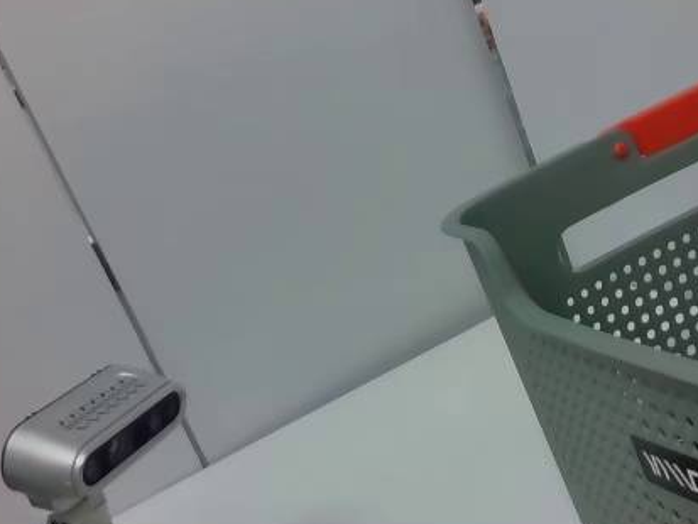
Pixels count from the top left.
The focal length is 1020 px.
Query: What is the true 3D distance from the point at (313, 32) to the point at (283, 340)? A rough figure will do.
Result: As the crow flies, the point at (313, 32) to the point at (283, 340) is 27 cm.
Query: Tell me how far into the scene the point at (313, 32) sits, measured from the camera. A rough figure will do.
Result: In camera coordinates, the point at (313, 32) has a depth of 87 cm.
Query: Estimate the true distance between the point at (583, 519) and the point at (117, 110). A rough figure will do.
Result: Measured point to point, the point at (583, 519) and the point at (117, 110) are 50 cm apart.
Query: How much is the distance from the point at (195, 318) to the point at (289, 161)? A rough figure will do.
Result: The vector from the point at (195, 318) to the point at (289, 161) has a length of 16 cm.
